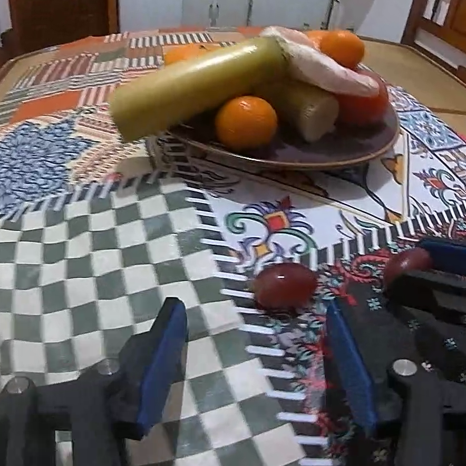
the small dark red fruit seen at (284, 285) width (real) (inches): 0.8
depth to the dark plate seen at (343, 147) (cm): 21.4
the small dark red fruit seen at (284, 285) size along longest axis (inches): 1.1
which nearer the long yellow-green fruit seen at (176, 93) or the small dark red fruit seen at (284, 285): small dark red fruit
